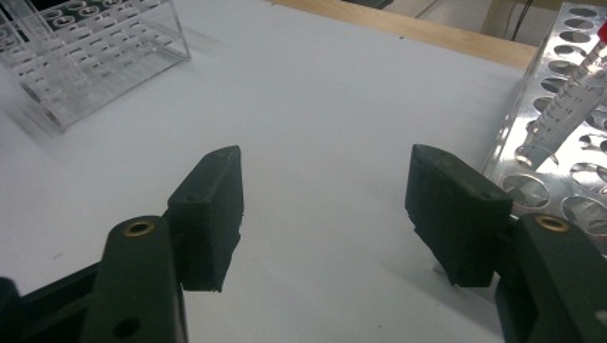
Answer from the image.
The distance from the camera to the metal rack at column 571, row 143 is 155 mm.
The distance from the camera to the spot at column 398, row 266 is 193 mm.
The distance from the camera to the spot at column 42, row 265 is 204 mm.
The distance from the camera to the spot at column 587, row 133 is 157 mm.
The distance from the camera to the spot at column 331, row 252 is 201 mm.
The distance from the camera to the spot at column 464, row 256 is 77 mm.
